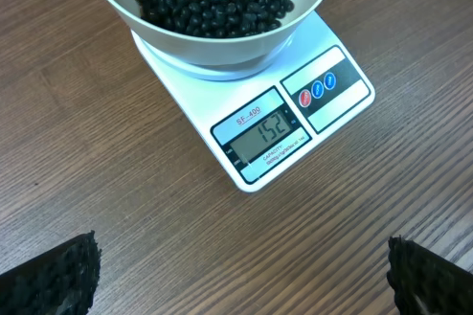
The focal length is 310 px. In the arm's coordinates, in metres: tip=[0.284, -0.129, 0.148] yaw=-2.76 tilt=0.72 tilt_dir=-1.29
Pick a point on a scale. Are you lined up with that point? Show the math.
Scale: at (327, 95)
Going straight down, the gripper lands at: (232, 236)
Offset right in the picture ≈ 0.079 m
Offset up in the picture ≈ 0.118 m
Picture right, in the arm's axes = (cos(yaw), sin(yaw)) = (cos(-2.76), sin(-2.76)) = (-0.928, -0.372)
Picture up, in the arm's axes = (-sin(yaw), cos(yaw)) = (0.372, -0.928)
Move = offset right × picture right + offset up × picture up = 0.079 × (-0.928, -0.372) + 0.118 × (0.372, -0.928) = (-0.029, -0.139) m
Target = tip + move = (0.284, -0.129) + (-0.029, -0.139) = (0.255, -0.268) m
Distance to move = √((-0.029)² + (-0.139)²) = 0.142 m
Lined up (within 0.02 m)? 0.142 ≥ 0.02, so no
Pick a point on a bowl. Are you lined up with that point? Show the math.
Bowl: at (221, 48)
Going straight down, the gripper lands at: (232, 236)
Offset right in the picture ≈ -0.011 m
Offset up in the picture ≈ 0.106 m
Picture right, in the arm's axes = (cos(yaw), sin(yaw)) = (cos(-2.76), sin(-2.76)) = (-0.928, -0.372)
Picture up, in the arm's axes = (-sin(yaw), cos(yaw)) = (0.372, -0.928)
Move = offset right × picture right + offset up × picture up = -0.011 × (-0.928, -0.372) + 0.106 × (0.372, -0.928) = (0.050, -0.094) m
Target = tip + move = (0.284, -0.129) + (0.050, -0.094) = (0.334, -0.223) m
Distance to move = √(0.050² + (-0.094)²) = 0.106 m
Lined up (within 0.02 m)? 0.106 ≥ 0.02, so no
